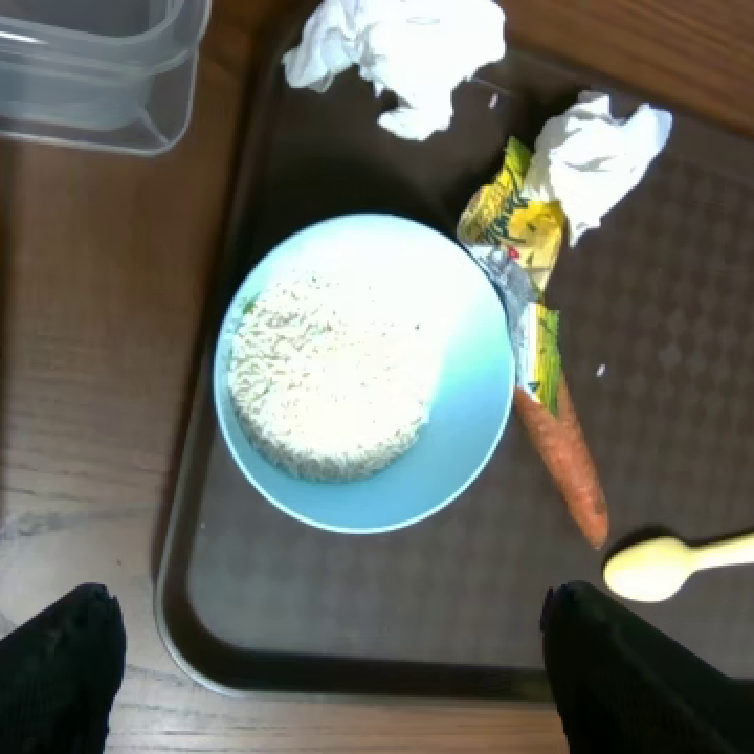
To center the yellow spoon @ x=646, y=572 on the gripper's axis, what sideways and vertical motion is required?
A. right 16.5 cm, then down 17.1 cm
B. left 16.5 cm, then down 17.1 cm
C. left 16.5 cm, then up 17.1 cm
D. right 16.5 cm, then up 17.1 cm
A
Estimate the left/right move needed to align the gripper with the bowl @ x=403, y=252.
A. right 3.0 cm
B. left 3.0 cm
A
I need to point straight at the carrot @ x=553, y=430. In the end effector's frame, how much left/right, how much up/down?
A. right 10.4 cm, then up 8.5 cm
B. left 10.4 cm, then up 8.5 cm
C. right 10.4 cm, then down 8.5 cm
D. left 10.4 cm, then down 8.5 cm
C
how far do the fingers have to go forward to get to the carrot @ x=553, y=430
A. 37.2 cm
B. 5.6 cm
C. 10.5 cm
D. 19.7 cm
D
